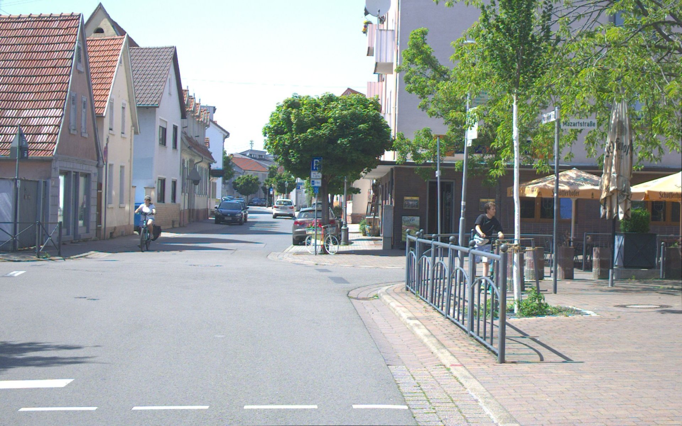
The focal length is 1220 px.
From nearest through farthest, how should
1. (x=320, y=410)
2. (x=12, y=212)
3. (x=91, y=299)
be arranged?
1. (x=320, y=410)
2. (x=91, y=299)
3. (x=12, y=212)

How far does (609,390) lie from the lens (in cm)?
925

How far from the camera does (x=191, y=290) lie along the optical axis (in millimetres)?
20466

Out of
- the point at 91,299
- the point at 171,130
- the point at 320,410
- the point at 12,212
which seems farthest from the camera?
the point at 171,130

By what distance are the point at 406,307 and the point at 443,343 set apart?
4.38 m

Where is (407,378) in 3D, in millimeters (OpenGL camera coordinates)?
(563, -1396, -10031)

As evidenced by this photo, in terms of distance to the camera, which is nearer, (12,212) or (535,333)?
(535,333)

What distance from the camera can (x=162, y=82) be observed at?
58.5 m

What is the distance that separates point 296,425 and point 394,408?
98cm

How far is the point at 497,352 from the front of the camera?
11562mm

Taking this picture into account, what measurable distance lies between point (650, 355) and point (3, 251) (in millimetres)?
22782

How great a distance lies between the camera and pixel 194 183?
67.0m

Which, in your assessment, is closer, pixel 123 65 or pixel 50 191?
pixel 50 191

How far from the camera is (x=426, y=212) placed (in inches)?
1589

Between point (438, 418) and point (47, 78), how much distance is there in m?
33.3

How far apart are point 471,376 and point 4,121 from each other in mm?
31146

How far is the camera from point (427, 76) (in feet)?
114

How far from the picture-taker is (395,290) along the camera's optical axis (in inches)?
832

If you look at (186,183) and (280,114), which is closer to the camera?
(280,114)

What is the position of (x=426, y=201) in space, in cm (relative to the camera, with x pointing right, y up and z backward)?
(290, 25, -4036)

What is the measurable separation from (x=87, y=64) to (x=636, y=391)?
110 feet

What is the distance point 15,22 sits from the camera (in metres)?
41.5

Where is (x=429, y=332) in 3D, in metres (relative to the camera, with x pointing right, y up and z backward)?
(1.01, -1.37, -13.62)
